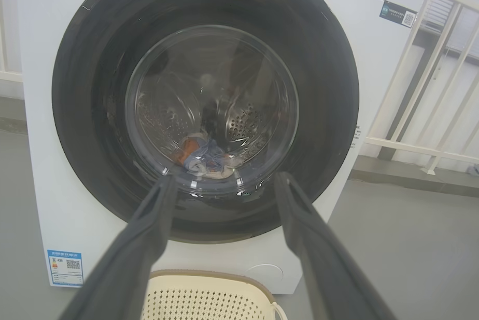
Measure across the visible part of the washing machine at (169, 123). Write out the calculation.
Real span ≈ 57.2 cm
Edges: (27, 123), (370, 123)
Span in the image = 370 - 27 = 343 px
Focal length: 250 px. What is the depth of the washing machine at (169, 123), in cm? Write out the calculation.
Distance from the camera = focal length × real span / span in the image = 250 × 57.2 / 343 = 41.7 cm
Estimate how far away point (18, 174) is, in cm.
87.5
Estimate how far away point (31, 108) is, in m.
0.38
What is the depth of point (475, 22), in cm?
120.0
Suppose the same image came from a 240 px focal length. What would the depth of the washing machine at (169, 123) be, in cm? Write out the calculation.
Distance from the camera = focal length × real span / span in the image = 240 × 57.2 / 343 = 40.0 cm
